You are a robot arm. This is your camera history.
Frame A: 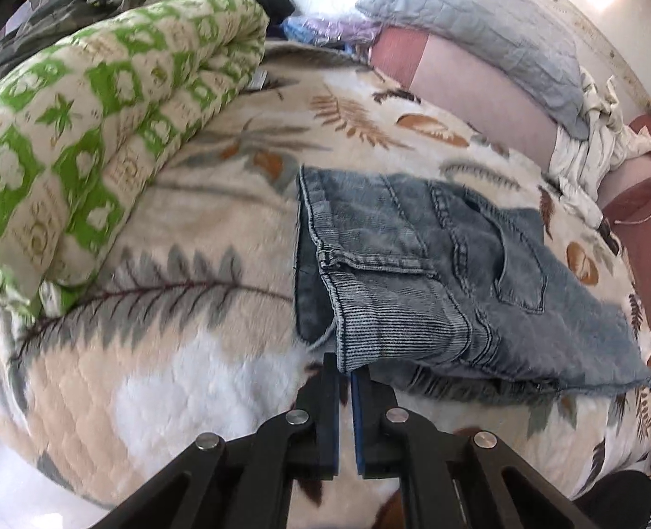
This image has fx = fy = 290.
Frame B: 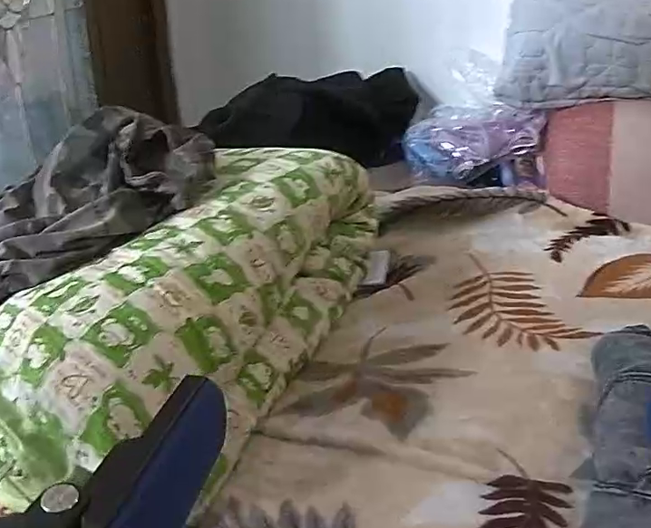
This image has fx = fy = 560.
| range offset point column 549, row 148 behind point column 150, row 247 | 33.9 centimeters |
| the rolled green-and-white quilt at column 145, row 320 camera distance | 35.2 centimeters |
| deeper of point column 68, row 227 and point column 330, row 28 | point column 330, row 28 |
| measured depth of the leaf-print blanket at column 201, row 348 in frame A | 15.1 centimeters |
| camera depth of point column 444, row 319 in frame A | 12.3 centimeters |
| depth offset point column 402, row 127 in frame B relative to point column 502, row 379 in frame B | 45.9 centimeters |
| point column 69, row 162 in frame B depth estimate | 48.3 centimeters |
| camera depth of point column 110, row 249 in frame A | 16.6 centimeters |
